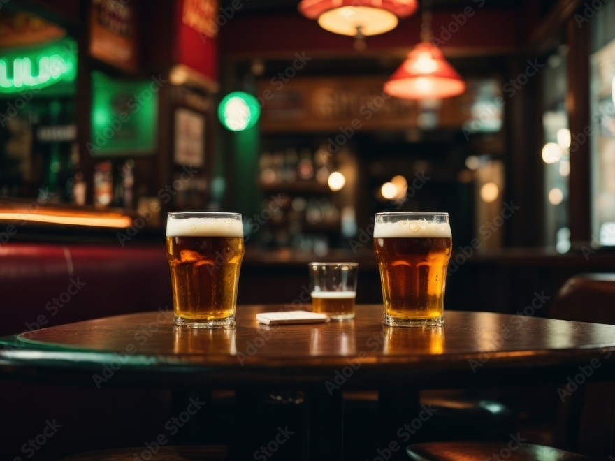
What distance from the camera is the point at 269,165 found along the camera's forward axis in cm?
859

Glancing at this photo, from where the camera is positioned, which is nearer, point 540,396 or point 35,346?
point 35,346

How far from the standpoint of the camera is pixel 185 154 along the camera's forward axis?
596 centimetres

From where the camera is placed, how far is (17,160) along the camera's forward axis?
551cm

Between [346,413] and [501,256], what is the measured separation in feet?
6.54

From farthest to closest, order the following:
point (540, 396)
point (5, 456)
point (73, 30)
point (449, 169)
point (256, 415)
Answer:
1. point (449, 169)
2. point (73, 30)
3. point (540, 396)
4. point (5, 456)
5. point (256, 415)

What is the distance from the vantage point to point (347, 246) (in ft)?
29.0

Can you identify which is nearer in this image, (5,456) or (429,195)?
(5,456)

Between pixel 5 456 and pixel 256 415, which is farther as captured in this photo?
pixel 5 456

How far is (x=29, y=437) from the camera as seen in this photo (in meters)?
1.80

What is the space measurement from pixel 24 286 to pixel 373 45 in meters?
5.63

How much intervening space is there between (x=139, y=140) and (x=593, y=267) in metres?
3.84

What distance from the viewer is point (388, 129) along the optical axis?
24.5ft

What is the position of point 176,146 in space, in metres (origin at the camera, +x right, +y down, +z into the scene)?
(-1.11, -0.71, 5.77)

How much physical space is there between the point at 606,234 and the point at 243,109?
3.82 metres

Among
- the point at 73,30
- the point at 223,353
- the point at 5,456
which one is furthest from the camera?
the point at 73,30

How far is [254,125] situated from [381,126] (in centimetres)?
140

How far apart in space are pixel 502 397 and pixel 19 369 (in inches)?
100

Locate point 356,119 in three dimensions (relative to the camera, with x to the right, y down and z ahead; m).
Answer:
(0.54, -1.21, 7.47)

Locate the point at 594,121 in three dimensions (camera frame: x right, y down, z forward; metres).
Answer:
(2.17, -0.82, 5.16)

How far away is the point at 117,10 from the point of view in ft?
17.3

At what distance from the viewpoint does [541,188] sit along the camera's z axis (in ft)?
21.2

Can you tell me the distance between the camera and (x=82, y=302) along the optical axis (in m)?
2.08
